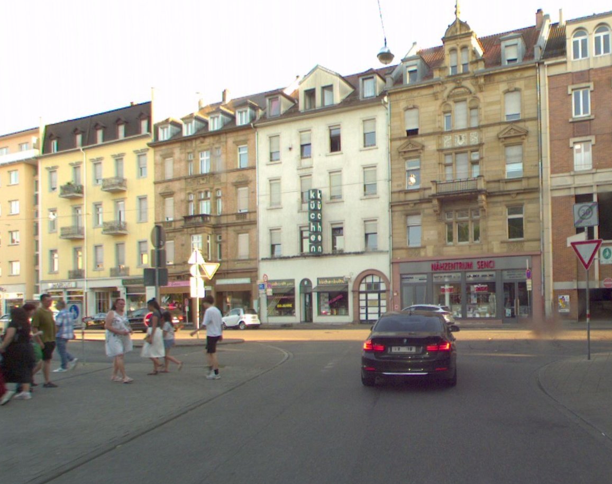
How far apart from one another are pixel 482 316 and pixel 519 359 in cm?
2080

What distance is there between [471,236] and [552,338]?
16.1 metres

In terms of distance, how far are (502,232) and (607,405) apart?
2702 cm

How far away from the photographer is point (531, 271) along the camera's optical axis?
94.7 feet

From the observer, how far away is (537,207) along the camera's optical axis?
30946 millimetres

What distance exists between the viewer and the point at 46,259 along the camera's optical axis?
191 ft

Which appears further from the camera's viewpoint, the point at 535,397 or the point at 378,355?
the point at 378,355

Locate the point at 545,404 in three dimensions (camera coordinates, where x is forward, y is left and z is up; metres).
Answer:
(7.02, -3.62, -2.41)

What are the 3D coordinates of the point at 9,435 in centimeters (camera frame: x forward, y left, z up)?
(756, 377, -254)

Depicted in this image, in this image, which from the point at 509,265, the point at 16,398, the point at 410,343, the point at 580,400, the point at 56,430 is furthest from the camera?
the point at 509,265

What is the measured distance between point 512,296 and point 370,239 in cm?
1288

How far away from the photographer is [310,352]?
58.5 ft

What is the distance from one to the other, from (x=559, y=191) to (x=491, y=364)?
22566 millimetres

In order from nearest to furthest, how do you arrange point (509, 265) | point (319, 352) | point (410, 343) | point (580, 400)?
point (580, 400) → point (410, 343) → point (319, 352) → point (509, 265)

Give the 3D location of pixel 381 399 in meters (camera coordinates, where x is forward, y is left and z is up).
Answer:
(8.11, -1.24, -2.51)

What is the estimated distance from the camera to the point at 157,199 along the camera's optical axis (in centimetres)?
5016

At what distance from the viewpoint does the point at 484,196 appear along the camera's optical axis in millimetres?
32452

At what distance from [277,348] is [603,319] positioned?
71.9 ft

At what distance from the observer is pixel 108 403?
9512mm

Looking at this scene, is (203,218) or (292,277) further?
(203,218)

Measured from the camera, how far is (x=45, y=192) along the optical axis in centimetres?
5915

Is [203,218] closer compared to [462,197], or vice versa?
[462,197]

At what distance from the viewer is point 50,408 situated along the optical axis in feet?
30.8
